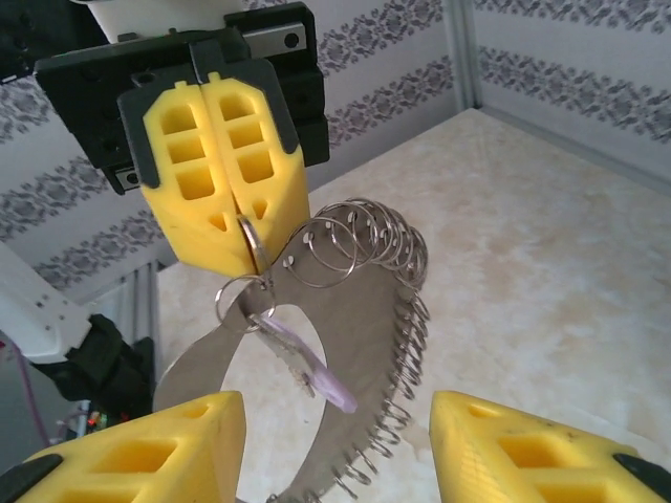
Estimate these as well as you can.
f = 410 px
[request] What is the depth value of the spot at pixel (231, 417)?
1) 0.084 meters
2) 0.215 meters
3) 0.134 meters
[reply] 1
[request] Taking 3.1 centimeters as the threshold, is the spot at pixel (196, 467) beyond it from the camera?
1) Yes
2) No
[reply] 1
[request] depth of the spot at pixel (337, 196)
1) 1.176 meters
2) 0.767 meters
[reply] 2
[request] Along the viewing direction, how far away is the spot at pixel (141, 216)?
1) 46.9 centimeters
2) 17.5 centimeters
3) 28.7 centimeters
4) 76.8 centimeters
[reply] 4
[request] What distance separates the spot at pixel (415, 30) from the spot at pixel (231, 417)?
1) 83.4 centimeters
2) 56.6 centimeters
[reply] 1
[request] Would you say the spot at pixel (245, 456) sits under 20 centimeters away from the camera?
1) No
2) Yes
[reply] 1
